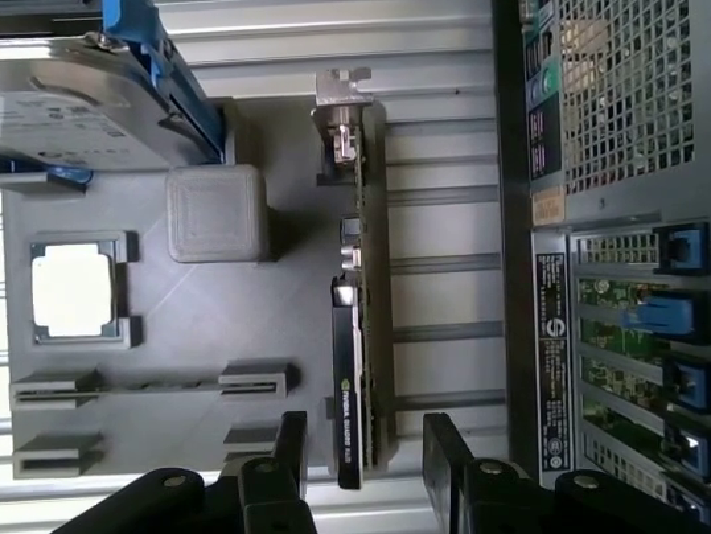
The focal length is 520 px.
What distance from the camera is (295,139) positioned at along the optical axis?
0.292m

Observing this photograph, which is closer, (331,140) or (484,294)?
(331,140)

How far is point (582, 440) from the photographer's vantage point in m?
0.280

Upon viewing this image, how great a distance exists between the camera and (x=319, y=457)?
29.5cm

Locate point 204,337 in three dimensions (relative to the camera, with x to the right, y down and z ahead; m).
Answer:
(-0.085, 0.040, 0.289)

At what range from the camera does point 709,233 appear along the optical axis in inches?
6.10

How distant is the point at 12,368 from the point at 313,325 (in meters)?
0.172

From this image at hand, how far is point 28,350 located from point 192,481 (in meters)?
0.235

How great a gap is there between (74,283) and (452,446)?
0.224 metres

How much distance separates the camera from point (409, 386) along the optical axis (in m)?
0.303

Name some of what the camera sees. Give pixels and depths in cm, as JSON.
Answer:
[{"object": "grey parts tray", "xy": [262, 313], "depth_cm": 29.1}, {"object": "gpu", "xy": [358, 328], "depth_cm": 22.1}]

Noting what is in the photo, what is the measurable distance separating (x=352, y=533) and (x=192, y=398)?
0.122 meters

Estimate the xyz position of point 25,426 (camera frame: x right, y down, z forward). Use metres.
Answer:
(-0.186, 0.090, 0.283)

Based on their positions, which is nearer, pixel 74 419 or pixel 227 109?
pixel 227 109

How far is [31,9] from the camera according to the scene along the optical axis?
14.0cm

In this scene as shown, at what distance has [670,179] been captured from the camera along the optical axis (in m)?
0.171

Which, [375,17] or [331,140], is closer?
[331,140]

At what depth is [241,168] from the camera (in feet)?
0.503
